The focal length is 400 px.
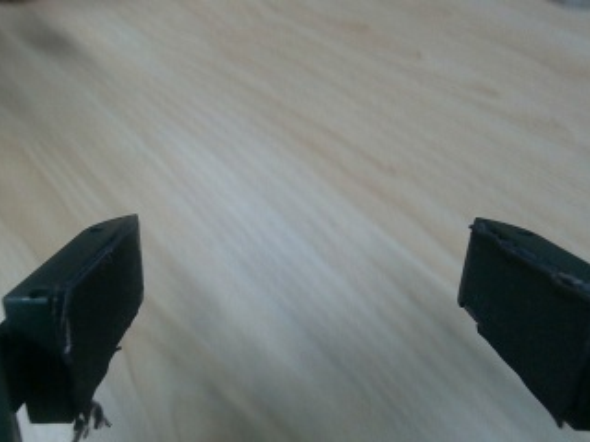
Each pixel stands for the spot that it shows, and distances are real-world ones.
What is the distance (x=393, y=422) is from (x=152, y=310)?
0.085 m

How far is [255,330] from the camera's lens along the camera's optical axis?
13.6cm

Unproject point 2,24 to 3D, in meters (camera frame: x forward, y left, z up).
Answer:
(0.231, 0.181, 0.122)

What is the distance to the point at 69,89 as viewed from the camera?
20.2 centimetres

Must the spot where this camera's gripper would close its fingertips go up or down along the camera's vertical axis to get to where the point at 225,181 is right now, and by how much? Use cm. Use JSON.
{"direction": "up", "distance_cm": 2.4}

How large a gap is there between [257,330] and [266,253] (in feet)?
0.103

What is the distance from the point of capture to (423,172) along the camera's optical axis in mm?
190

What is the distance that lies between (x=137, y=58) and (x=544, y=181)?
22.2 centimetres

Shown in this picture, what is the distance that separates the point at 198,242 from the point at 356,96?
0.123m

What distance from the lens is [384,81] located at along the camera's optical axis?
23.2cm

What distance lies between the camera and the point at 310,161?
0.614 feet

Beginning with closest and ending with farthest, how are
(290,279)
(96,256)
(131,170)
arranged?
(96,256) → (290,279) → (131,170)

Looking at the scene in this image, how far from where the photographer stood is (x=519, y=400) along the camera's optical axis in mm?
132

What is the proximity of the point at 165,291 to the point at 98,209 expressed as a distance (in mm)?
49

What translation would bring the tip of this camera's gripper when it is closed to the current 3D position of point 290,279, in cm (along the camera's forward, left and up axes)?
(3.6, 0.1, -1.5)

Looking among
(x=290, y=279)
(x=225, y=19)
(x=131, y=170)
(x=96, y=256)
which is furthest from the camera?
(x=225, y=19)

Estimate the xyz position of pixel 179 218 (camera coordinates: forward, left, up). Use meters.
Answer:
(0.160, 0.047, 0.001)

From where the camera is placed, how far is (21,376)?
0.202 feet

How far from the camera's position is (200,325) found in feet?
0.441

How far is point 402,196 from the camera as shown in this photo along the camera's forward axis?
7.08 inches

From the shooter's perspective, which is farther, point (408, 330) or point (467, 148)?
point (467, 148)

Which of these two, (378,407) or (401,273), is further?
(401,273)

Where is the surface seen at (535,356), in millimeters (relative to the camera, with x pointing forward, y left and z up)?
(77, -44, -25)

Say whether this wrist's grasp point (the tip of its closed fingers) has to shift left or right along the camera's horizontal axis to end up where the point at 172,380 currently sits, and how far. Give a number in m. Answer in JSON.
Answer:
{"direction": "left", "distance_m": 0.038}

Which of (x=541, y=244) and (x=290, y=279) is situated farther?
(x=290, y=279)

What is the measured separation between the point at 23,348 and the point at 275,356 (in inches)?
3.27

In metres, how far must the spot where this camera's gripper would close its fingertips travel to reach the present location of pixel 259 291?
0.039
